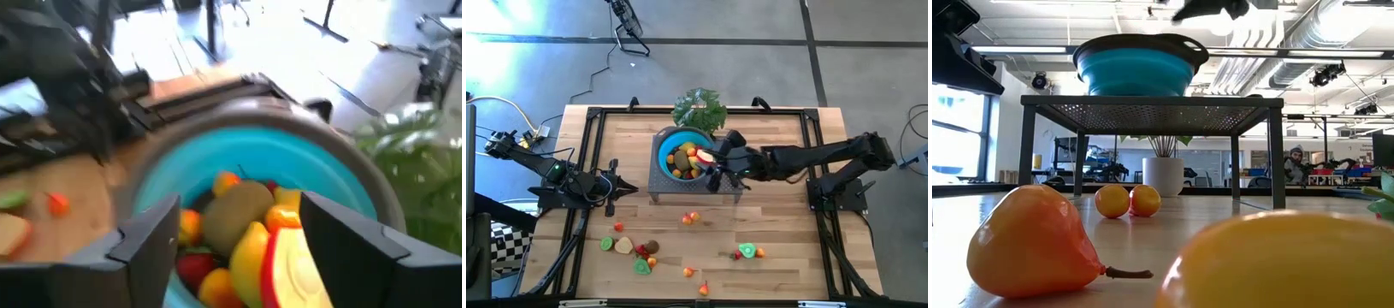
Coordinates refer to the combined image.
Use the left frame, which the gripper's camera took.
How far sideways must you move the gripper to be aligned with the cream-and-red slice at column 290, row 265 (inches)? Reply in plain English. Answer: The left-right offset of the cream-and-red slice at column 290, row 265 with respect to the end effector is 1.4in to the right.
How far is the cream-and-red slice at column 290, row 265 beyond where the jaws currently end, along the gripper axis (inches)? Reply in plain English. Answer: To be level with the cream-and-red slice at column 290, row 265, the gripper must still advance 1.7in.
